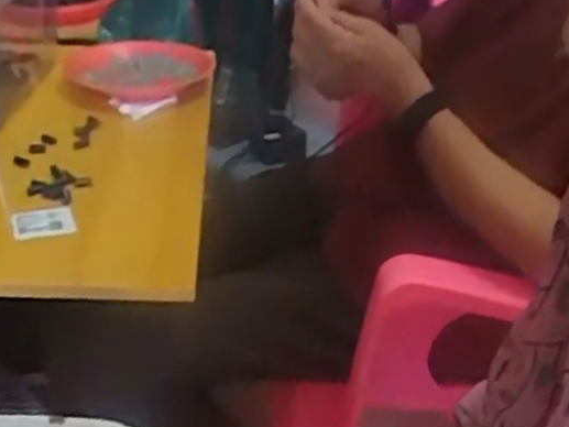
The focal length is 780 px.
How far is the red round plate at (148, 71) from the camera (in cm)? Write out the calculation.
Opposite edges: (64, 71), (212, 71)
Real span ≈ 19.9 cm
Apparent span = 212 - 64 = 148 px
Distance from the camera = focal length * real span / apparent span = 780 * 19.9 / 148 = 104.9 cm
